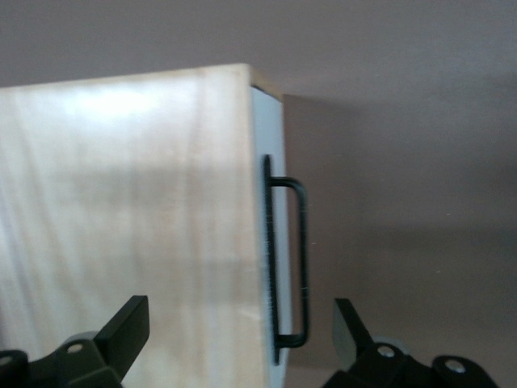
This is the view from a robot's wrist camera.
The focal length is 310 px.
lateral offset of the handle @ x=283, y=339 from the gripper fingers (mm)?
32 right
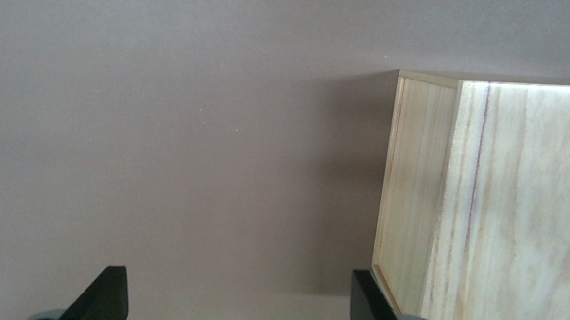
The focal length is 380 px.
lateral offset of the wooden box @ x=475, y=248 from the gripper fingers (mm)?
251 right
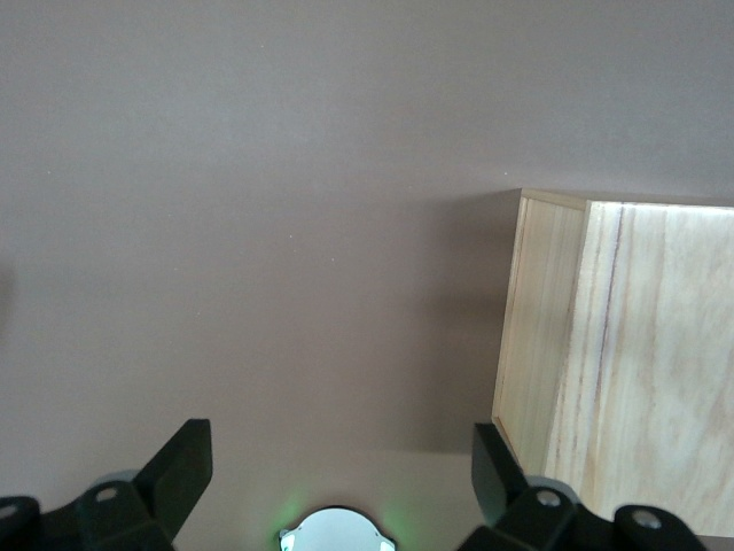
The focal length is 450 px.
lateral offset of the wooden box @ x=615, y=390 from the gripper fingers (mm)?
247 right
